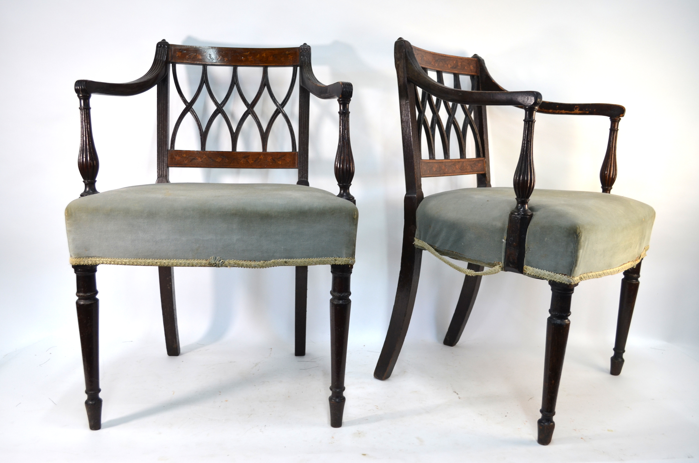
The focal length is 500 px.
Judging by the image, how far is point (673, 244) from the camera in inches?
76.0

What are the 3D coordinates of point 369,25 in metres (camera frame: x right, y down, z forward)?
(0.07, -0.74, 1.79)

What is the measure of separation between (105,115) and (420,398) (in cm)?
142

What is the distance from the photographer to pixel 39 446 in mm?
1146

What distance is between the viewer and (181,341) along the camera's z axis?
1835mm

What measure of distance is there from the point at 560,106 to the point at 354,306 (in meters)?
1.00

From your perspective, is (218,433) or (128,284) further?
(128,284)

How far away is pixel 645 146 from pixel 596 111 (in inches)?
20.8

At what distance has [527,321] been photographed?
1.95m

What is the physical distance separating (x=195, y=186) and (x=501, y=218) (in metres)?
0.77

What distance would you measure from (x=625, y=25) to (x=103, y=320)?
2.21 meters

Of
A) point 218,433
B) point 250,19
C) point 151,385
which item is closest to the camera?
point 218,433

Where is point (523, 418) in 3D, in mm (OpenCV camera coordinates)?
(460, 493, 1322)

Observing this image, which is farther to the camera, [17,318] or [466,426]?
[17,318]

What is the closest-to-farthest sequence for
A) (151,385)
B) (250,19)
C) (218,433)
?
1. (218,433)
2. (151,385)
3. (250,19)

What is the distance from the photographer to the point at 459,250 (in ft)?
3.98

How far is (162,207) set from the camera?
109 cm

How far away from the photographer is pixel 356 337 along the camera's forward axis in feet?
6.24

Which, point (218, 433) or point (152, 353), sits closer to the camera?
point (218, 433)

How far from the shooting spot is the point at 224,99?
1597 mm

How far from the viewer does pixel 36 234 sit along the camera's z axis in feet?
5.93

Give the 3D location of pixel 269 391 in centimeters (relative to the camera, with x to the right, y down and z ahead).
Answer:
(-23, 46, 145)

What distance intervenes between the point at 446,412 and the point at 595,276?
541 mm
